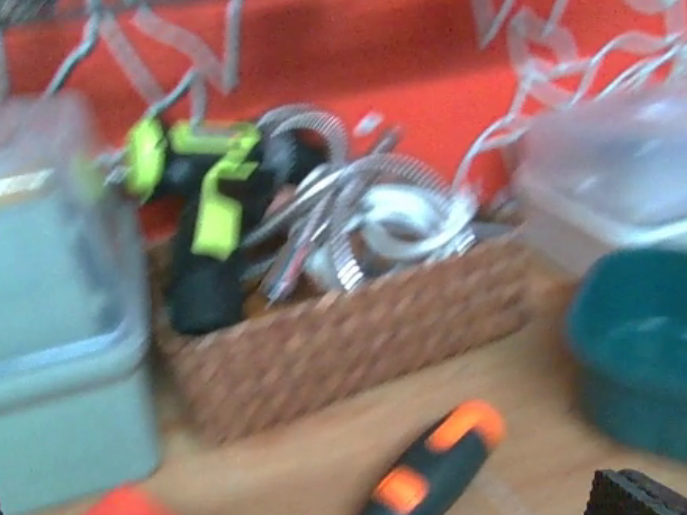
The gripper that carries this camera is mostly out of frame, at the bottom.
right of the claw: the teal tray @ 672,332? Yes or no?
Yes
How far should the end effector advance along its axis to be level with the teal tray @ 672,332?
0.309 metres
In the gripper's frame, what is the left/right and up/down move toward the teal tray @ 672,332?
0.272 metres to the right, 0.146 metres down
